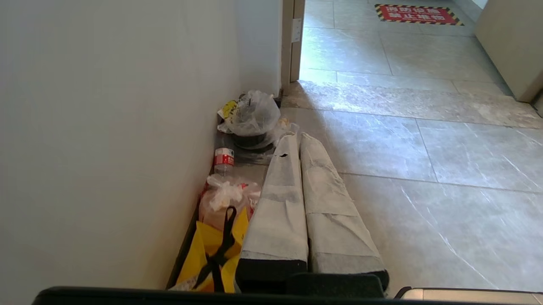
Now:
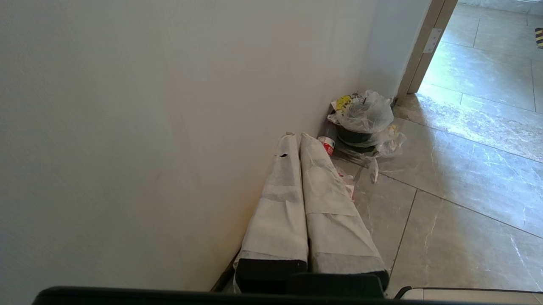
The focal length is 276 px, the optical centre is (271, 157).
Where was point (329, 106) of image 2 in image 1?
[217, 116]
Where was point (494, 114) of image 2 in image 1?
[364, 84]
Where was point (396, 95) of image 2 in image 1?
[280, 87]
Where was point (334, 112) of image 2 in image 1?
[223, 120]
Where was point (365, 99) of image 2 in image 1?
[249, 100]
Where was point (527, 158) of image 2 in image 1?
[396, 116]
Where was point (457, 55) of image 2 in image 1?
[324, 37]
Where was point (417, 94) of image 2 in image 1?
[299, 80]
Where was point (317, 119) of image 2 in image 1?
[209, 132]
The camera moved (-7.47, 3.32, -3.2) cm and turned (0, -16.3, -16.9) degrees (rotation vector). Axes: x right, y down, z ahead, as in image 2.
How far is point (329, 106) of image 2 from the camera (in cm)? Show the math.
Same point in image 1: (217, 116)
Lens distortion: small
Without the rotation = (217, 116) rotated by (0, 16.3, 16.9) degrees = (309, 114)
Parallax in x = 309 − 329 = -20 px
Pixels from centre = 309 − 271 = 38 px
Depth = (focal length × move right − pixels from centre × move ahead) / parallax = (276 × (-7.47) − 38 × (-3.2)) / (-20) = (-2061.72 − (-121.6)) / (-20) = -1940.12 / (-20) = 97.0 cm
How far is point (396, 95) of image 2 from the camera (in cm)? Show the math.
Same point in image 1: (280, 87)
Lens distortion: small
Without the rotation = (280, 87) rotated by (0, 16.3, 16.9) degrees = (382, 101)
Parallax in x = 382 − 396 = -14 px
Pixels from centre = 382 − 271 = 111 px
Depth = (focal length × move right − pixels from centre × move ahead) / parallax = (276 × (-7.47) − 111 × (-3.2)) / (-14) = (-2061.72 − (-355.2)) / (-14) = -1706.52 / (-14) = 121.9 cm
